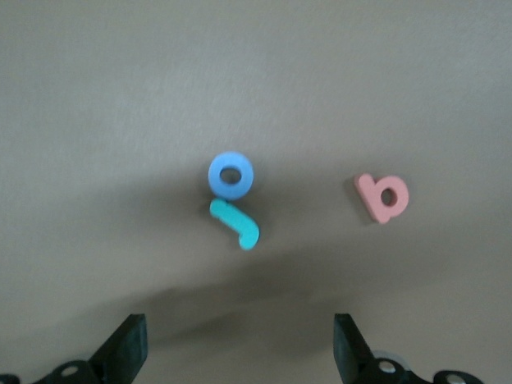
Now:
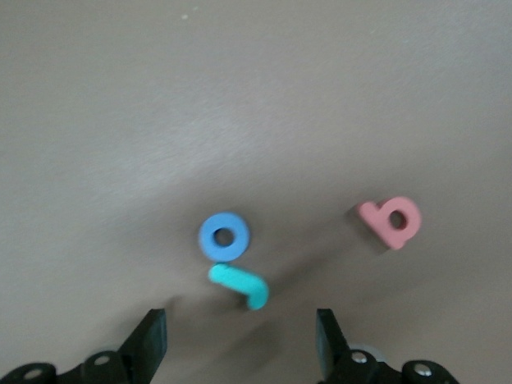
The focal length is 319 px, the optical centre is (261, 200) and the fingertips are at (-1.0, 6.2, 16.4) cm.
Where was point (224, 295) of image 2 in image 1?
[218, 231]
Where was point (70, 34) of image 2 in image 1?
out of view
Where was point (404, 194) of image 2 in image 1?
[398, 175]
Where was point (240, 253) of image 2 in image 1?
[242, 195]
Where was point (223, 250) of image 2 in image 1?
[227, 187]
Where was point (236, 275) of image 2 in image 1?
[233, 212]
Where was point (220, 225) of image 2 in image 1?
[230, 163]
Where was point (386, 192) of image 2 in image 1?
[384, 170]
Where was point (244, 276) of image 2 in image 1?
[240, 215]
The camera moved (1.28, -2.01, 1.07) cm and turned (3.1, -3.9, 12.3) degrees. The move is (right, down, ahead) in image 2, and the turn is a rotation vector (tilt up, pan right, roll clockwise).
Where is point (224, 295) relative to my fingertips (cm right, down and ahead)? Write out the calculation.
Match in image 1: (218, 231)
Lens distortion: small
Without the rotation = (218, 231) rotated by (-3.1, 3.9, -12.3) degrees = (249, 254)
Disparity in y = 254 − 295 = -41 px
Pixels from centre = 254 − 200 = 54 px
Depth = (focal length × move down − pixels from centre × move ahead) / disparity = (319 × (-2.01) − 54 × 1.07) / (-41) = (-641.19 − 57.78) / (-41) = -698.97 / (-41) = 17.0 cm
Right of the camera = (x − centre x) × depth / focal length = (224 − 261) × 17.0 / 319 = -2.0 cm
Down from the camera = (y − centre y) × depth / focal length = (295 − 200) × 17.0 / 319 = 5.1 cm
Offset = (right, down, depth) − fingertips = (-2.0, 5.1, 17.0) − (-1.0, 6.2, 16.4) = (-1.0, -1.1, 0.6) cm
Is that point where the fingertips would close? maybe
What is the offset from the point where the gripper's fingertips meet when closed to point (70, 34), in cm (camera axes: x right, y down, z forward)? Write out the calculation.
Match in image 1: out of view, so can't triangulate
Depth by eye ≈ 15.7 cm
Right of the camera ≈ -9.5 cm
Down from the camera ≈ -8.3 cm
Offset = (right, down, depth) − fingertips = (-9.5, -8.3, 15.7) − (-1.0, 6.2, 16.4) = (-8.5, -14.5, -0.7) cm
Is that point where the fingertips would close? no
